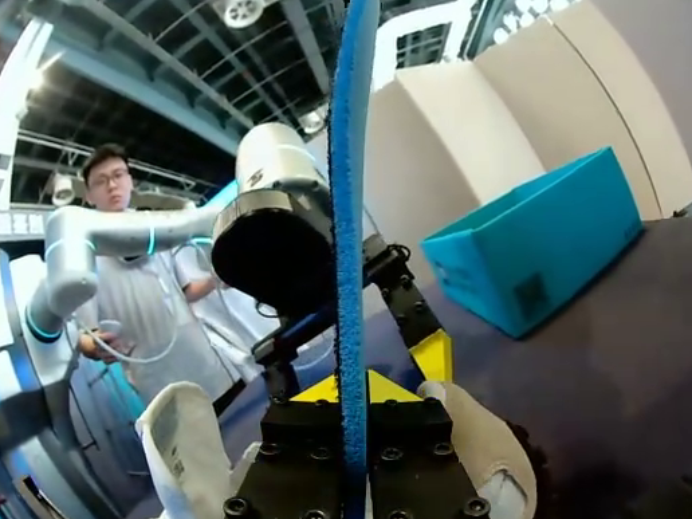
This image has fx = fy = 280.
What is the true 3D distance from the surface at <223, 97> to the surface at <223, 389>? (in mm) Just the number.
6148

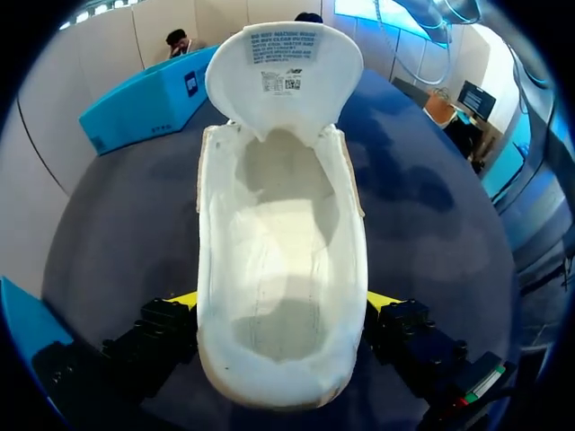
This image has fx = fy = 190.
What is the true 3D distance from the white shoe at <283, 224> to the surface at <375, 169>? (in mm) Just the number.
167

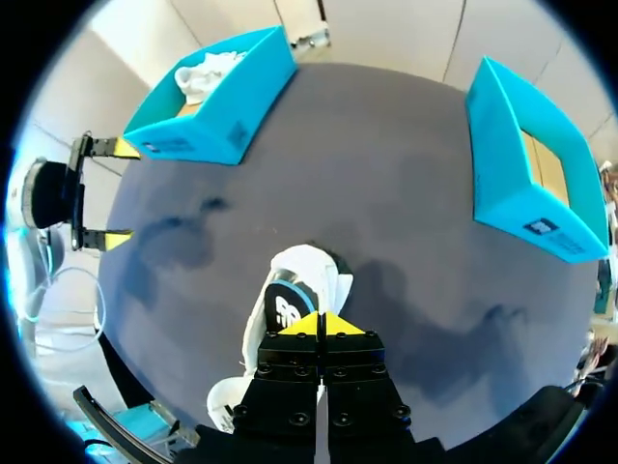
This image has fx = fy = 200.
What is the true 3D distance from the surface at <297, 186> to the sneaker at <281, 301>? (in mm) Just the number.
185

